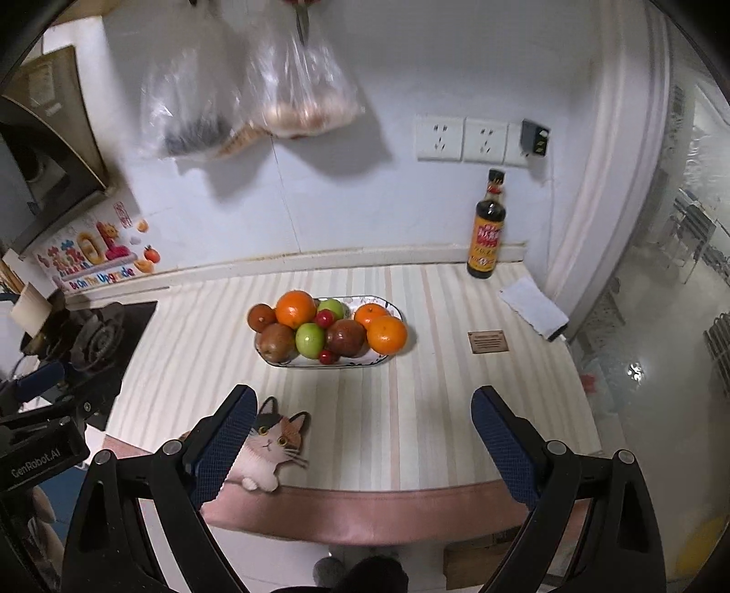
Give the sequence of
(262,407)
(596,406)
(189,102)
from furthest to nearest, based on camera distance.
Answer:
1. (596,406)
2. (262,407)
3. (189,102)

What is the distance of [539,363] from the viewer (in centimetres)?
44.6

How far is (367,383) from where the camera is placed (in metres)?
0.461

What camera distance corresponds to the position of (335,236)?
0.613 m

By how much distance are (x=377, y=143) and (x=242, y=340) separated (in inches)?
18.27

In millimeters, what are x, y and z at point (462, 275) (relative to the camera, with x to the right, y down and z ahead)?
(224, -78, 612)

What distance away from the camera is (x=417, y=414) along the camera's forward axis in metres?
0.417

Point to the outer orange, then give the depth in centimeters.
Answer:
(387, 335), 43.3 centimeters

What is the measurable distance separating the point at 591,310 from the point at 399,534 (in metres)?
0.617

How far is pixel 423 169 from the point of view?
48.9 centimetres

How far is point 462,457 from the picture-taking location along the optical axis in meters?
0.360

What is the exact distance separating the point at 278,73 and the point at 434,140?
0.296m

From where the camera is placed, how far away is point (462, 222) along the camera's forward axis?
22.65 inches

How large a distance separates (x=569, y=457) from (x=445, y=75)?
0.530 meters

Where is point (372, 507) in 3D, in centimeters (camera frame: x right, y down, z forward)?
(1.3, 27.4, 32.5)

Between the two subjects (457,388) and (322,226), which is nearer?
(457,388)

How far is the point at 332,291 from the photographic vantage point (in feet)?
2.009

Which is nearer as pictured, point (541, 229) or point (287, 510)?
point (287, 510)
